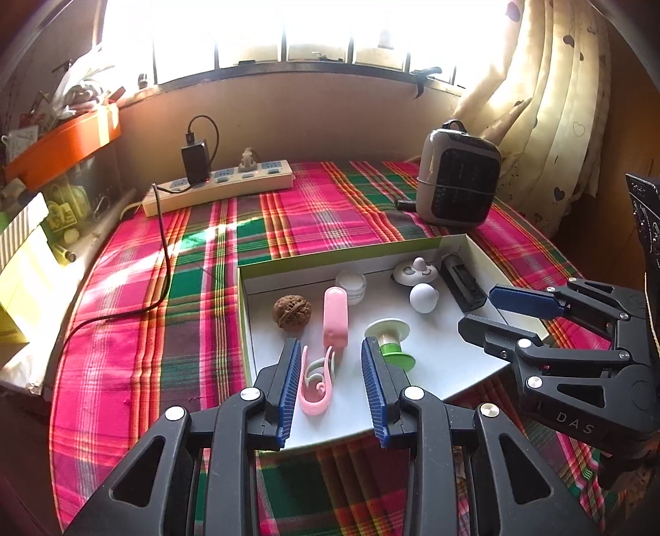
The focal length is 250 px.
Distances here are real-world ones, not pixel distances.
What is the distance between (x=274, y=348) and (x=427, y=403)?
0.445 ft

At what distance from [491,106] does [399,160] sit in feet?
0.956

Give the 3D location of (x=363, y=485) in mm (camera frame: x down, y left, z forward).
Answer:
(127, -20, 119)

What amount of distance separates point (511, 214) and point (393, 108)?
0.342m

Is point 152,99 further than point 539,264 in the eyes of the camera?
Yes

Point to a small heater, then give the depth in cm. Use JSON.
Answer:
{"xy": [458, 184], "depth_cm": 27.6}

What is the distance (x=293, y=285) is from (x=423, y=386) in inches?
5.46

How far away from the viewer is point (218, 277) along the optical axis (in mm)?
237

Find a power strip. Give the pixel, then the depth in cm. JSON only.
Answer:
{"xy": [219, 190], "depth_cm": 34.5}

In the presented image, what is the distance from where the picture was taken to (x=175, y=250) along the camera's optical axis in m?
0.265

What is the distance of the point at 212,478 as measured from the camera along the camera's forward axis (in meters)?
0.042

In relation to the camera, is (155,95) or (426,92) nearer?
(155,95)

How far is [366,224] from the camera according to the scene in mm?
315

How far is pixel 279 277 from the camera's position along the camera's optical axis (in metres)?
0.217

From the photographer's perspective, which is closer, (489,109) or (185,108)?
(185,108)

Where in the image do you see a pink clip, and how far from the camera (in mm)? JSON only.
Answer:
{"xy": [335, 318], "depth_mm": 180}

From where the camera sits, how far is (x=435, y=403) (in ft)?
0.233

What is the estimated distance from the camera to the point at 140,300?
0.206 meters

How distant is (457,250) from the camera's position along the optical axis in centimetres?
26.6

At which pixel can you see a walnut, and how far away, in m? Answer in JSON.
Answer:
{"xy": [292, 310], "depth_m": 0.182}

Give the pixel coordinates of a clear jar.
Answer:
(351,283)

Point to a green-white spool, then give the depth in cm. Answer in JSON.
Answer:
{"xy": [390, 342], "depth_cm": 16.8}

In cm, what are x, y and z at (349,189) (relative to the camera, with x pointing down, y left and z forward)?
(-14.5, -3.1, 39.0)
